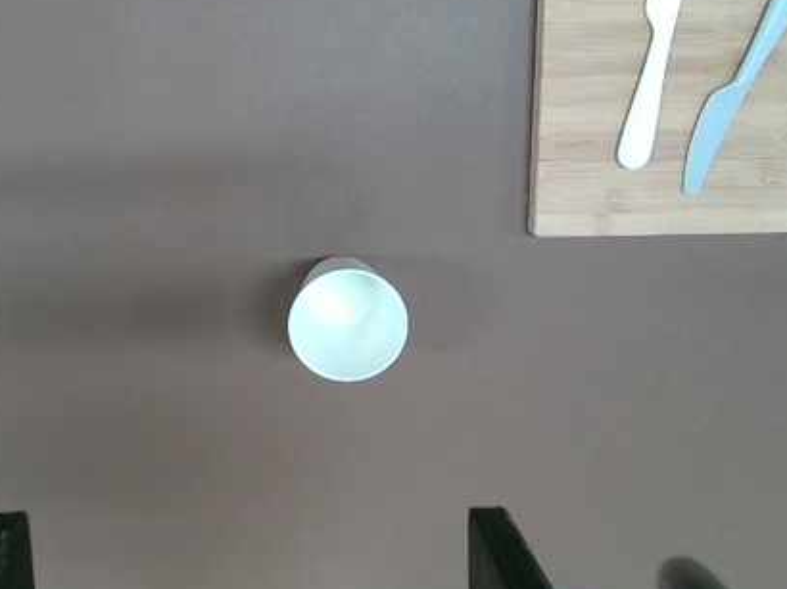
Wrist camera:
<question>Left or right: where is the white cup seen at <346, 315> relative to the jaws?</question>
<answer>right</answer>
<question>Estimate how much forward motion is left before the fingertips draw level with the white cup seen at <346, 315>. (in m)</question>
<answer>0.385</answer>
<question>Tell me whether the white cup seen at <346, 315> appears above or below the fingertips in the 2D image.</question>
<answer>above</answer>
